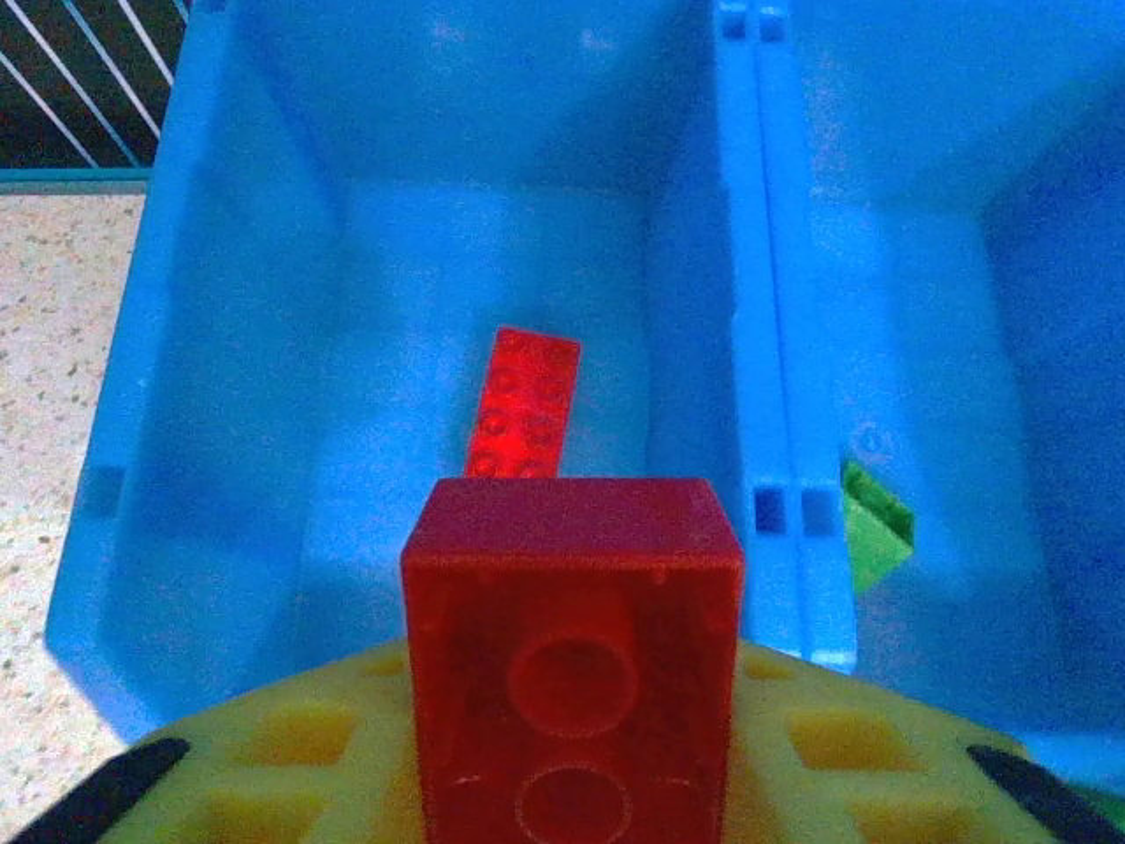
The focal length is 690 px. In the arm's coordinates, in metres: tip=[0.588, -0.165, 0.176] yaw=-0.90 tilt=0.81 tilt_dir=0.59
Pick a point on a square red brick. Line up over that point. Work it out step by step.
Square red brick: at (566, 600)
Where the gripper would land: (571, 672)
Offset right in the picture ≈ -0.004 m
Offset up in the picture ≈ 0.007 m
Picture right, in the arm's axes = (cos(yaw), sin(yaw)) = (cos(-0.90), sin(-0.90)) = (0.622, -0.783)
Picture up, in the arm's axes = (-sin(yaw), cos(yaw)) = (0.783, 0.622)
Move = offset right × picture right + offset up × picture up = -0.004 × (0.622, -0.783) + 0.007 × (0.783, 0.622) = (0.003, 0.007) m
New position = tip + move = (0.588, -0.165) + (0.003, 0.007) = (0.591, -0.158) m
Length of the move = √(0.003² + 0.007²) = 0.008 m
Already lined up (within 0.02 m)? 0.008 < 0.02, so yes
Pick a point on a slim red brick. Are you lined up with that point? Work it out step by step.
Slim red brick: at (522, 405)
Where the gripper would land: (571, 672)
Offset right in the picture ≈ -0.007 m
Offset up in the picture ≈ 0.086 m
Picture right, in the arm's axes = (cos(yaw), sin(yaw)) = (cos(-0.90), sin(-0.90)) = (0.622, -0.783)
Picture up, in the arm's axes = (-sin(yaw), cos(yaw)) = (0.783, 0.622)
Move = offset right × picture right + offset up × picture up = -0.007 × (0.622, -0.783) + 0.086 × (0.783, 0.622) = (0.063, 0.059) m
New position = tip + move = (0.588, -0.165) + (0.063, 0.059) = (0.651, -0.106) m
Length of the move = √(0.063² + 0.059²) = 0.086 m
Lined up (within 0.02 m)? 0.086 ≥ 0.02, so no
